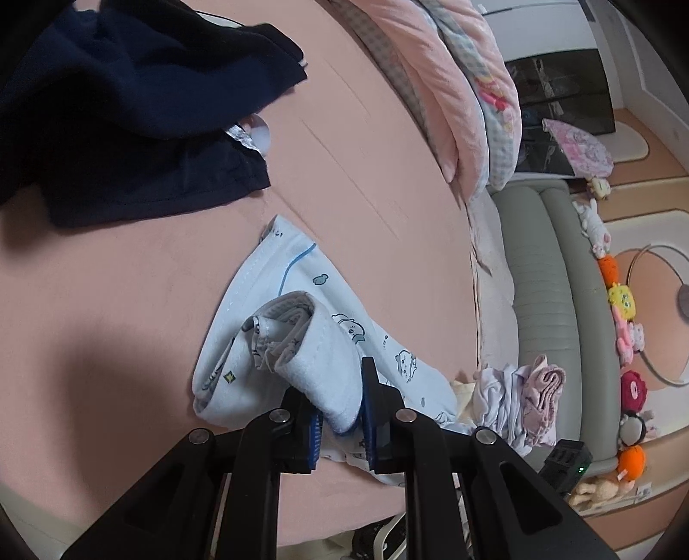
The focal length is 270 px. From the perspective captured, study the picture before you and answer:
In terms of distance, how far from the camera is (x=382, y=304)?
29.4 cm

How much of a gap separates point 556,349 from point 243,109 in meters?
1.200

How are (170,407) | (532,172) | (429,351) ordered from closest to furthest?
1. (170,407)
2. (429,351)
3. (532,172)

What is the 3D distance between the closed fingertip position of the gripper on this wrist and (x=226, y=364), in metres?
0.058

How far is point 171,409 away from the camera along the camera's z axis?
111 mm

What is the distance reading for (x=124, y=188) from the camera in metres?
0.096

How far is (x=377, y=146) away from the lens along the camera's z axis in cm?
36.8

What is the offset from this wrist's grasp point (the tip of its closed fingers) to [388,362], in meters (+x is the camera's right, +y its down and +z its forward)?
(0.046, 0.030, 0.114)

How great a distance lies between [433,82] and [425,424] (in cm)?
72.5

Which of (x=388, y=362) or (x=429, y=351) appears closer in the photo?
(x=388, y=362)

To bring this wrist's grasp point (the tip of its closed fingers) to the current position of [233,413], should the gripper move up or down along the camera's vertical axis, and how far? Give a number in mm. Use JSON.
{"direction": "down", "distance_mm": 27}

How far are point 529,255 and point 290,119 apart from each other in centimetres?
128.2

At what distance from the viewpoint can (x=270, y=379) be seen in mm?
120

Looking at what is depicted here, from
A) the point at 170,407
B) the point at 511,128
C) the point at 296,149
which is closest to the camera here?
the point at 170,407

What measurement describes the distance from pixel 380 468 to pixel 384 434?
1.1 cm

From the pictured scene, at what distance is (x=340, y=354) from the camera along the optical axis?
3.65 inches

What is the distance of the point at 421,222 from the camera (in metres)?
0.444

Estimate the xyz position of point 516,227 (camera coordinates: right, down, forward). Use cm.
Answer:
(94.3, -35.8, 115.7)

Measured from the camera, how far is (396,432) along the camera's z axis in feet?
0.240

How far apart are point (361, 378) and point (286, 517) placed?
0.153 m

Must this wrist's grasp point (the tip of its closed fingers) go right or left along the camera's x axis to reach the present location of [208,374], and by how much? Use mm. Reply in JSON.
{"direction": "left", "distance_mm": 73}

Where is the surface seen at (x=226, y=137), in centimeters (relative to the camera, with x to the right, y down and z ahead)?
(-8.0, -11.0, 14.9)

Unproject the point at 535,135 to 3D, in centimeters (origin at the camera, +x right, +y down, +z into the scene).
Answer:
(164.7, -134.2, 146.7)

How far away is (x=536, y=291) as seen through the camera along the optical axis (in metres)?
0.955

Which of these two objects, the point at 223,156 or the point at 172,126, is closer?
the point at 172,126

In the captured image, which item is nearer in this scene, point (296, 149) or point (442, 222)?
point (296, 149)

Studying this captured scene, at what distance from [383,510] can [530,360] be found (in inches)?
36.79
